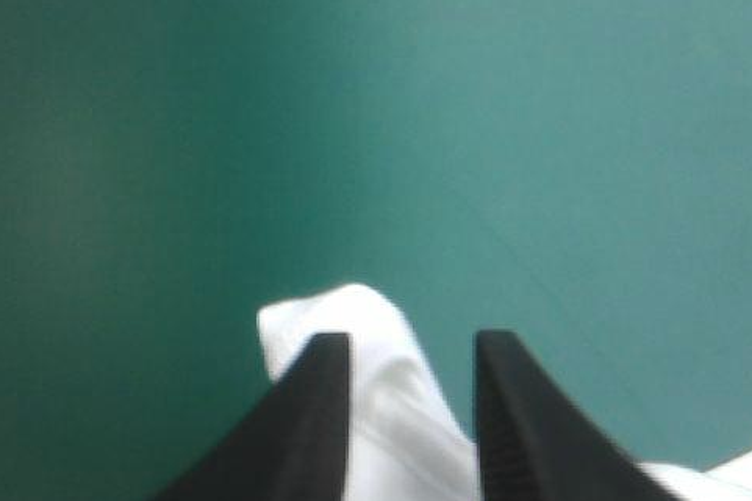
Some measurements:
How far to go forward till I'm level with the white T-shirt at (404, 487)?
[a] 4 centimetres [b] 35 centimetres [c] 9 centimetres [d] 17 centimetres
[c] 9 centimetres
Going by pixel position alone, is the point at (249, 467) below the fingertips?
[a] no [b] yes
[b] yes
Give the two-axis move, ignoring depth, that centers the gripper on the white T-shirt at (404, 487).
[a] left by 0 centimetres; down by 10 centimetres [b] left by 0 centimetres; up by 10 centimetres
[a] left by 0 centimetres; down by 10 centimetres
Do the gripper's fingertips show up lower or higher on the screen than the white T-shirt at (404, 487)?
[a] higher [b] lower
[a] higher
